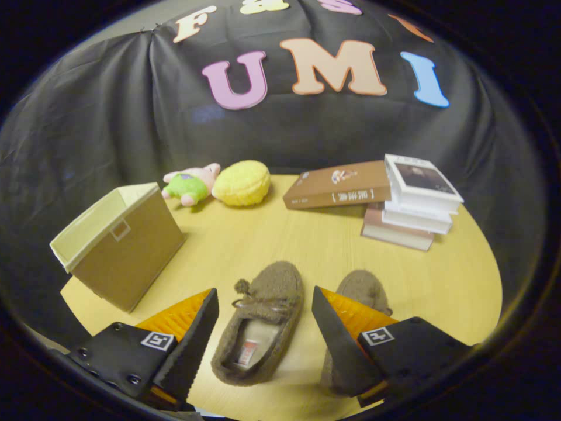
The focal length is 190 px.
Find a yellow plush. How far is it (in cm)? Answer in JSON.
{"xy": [242, 182], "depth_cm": 48.5}
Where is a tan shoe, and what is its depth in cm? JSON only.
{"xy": [253, 317], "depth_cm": 19.8}
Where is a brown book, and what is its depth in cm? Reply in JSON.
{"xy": [354, 183], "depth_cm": 39.4}
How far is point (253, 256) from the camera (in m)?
0.377
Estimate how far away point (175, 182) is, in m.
0.535
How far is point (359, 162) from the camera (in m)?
0.653
